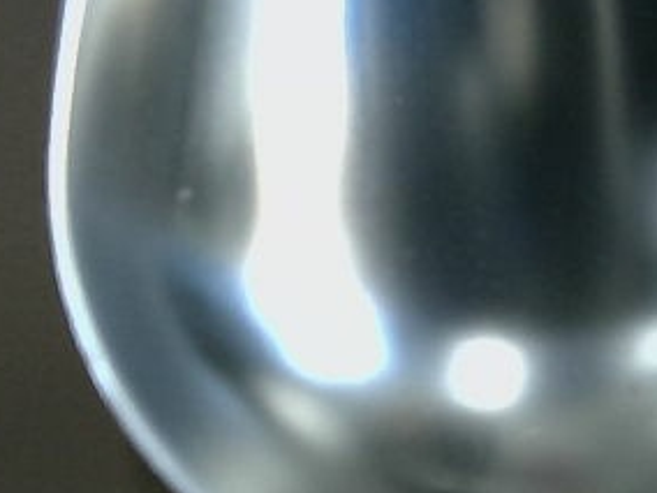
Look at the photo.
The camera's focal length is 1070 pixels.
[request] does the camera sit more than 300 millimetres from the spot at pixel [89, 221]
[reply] no
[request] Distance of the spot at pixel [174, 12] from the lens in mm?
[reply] approximately 144 millimetres
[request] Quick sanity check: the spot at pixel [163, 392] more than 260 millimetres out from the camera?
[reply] no
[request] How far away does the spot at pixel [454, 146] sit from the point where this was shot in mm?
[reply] approximately 146 millimetres
